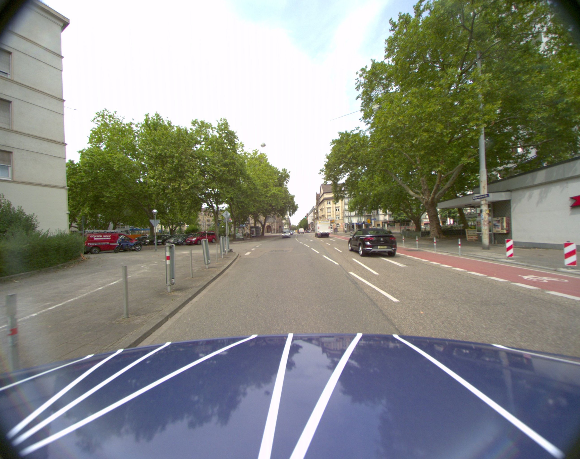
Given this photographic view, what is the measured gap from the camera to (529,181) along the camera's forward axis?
11.7 meters

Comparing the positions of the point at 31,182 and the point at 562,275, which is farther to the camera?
the point at 31,182

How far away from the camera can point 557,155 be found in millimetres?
14451

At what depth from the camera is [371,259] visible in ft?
31.3

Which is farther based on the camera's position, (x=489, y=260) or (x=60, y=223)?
(x=60, y=223)

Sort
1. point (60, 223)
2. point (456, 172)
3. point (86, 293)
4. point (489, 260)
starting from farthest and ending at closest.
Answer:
point (456, 172) → point (60, 223) → point (489, 260) → point (86, 293)

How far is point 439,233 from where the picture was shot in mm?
19421

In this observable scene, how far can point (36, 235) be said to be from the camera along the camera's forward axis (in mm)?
7874

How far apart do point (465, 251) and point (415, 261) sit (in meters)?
5.38

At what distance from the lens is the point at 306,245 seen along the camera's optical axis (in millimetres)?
16973

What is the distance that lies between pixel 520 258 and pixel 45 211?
26106 millimetres

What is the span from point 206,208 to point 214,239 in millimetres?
13888

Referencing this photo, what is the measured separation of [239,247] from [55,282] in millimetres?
13897

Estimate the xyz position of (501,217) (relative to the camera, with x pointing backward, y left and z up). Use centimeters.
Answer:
(-1335, -1380, 93)

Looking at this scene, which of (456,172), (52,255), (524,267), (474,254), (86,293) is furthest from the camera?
(456,172)

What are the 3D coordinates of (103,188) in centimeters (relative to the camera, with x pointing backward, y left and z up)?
(-3067, 2823, 655)

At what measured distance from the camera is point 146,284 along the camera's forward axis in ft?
20.9

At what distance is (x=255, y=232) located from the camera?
4822 centimetres

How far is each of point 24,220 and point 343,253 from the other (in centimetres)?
1534

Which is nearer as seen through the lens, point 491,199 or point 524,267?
point 524,267

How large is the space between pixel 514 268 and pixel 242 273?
10041mm

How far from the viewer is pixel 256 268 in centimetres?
897

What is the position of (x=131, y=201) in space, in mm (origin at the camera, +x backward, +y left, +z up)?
(-38144, 29926, 5643)
